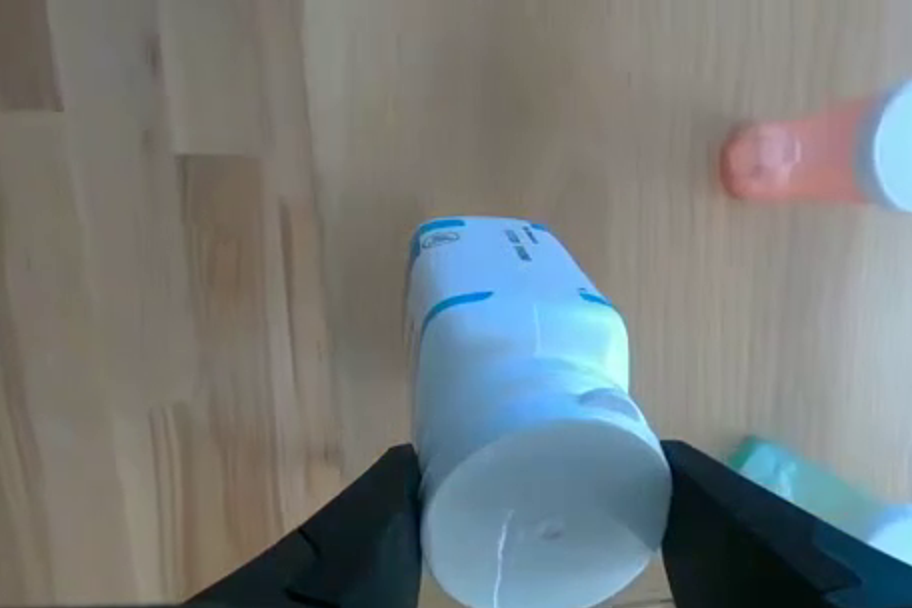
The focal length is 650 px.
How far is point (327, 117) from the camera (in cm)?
16.5
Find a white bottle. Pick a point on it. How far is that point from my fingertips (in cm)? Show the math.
Where the fingertips would meet: at (544, 472), depth ≈ 10.9 cm
White bottle: at (537, 443), depth ≈ 9.0 cm
Ahead = object depth − fingertip depth = 9.0 − 10.9 = -1.9 cm
Right of the fingertips ≈ -0.3 cm
Down from the fingertips ≈ -0.7 cm
Straight-line distance = √(ahead² + right² + down²) = √((-1.9)² + (-0.3)² + (-0.7)²) = 2.0 cm
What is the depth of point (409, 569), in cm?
8.9
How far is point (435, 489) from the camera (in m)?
0.092
